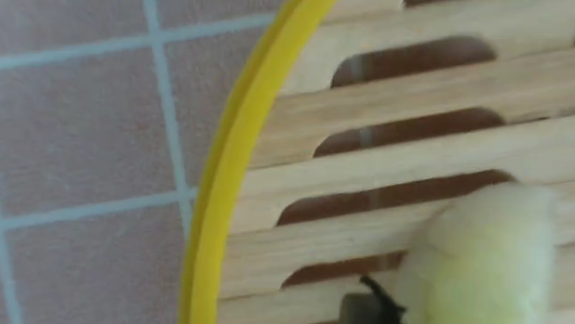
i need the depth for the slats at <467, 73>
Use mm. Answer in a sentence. From the viewpoint of this photo, the slats at <467, 73> are 189 mm away.
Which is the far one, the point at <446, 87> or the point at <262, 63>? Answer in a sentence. Of the two, the point at <446, 87> and the point at <262, 63>, the farther is the point at <446, 87>.
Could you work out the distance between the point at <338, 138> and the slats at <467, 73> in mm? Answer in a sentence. The slats at <467, 73> lie at a distance from the point at <338, 138> of about 32 mm.
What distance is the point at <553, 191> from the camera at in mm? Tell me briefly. The camera depth at the point at <553, 191> is 191 mm.
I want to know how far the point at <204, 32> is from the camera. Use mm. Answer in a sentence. The point at <204, 32> has a depth from the camera of 213 mm.
